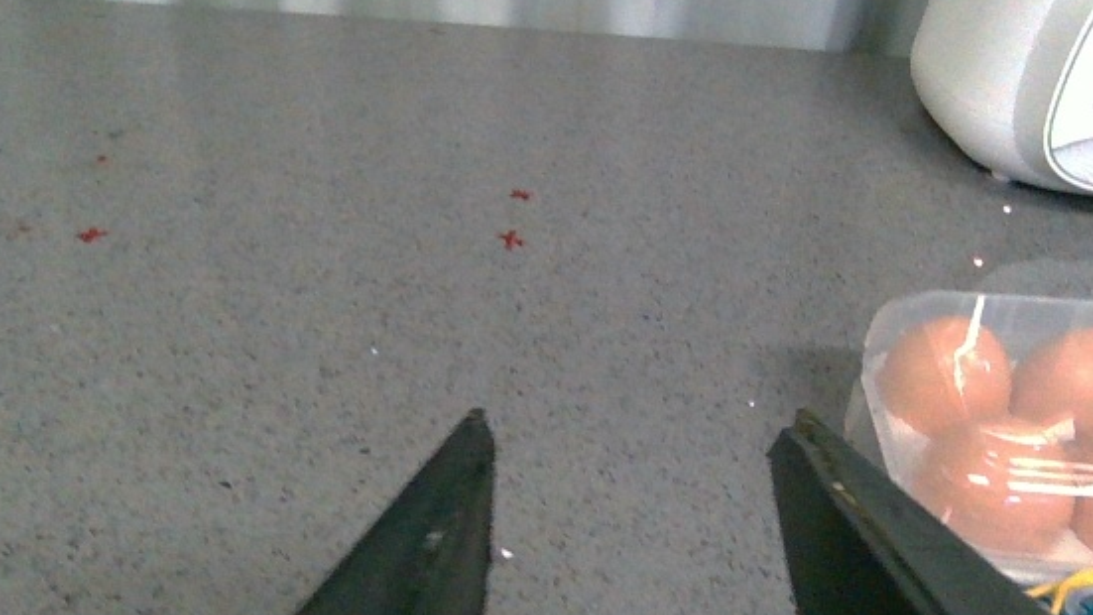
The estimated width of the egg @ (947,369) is 4.3 centimetres.
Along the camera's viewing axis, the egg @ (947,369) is 25.8 centimetres out.
